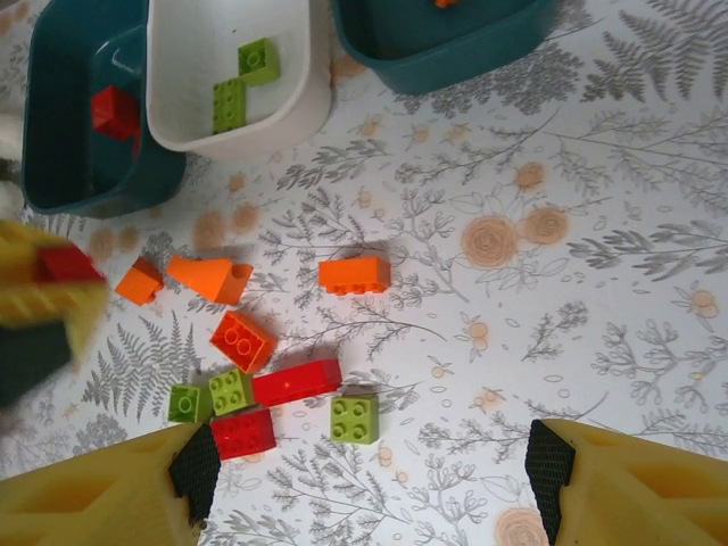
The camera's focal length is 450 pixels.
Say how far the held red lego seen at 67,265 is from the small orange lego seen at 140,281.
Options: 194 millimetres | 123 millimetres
194 millimetres
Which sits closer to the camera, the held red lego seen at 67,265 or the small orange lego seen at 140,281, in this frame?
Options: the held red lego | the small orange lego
the held red lego
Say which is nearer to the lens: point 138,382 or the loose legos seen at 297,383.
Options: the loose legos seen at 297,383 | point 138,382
the loose legos seen at 297,383
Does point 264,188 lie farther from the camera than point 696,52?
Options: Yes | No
Yes
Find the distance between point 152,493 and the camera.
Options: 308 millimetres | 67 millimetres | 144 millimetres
67 millimetres
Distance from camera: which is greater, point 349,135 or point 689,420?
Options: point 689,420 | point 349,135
point 349,135
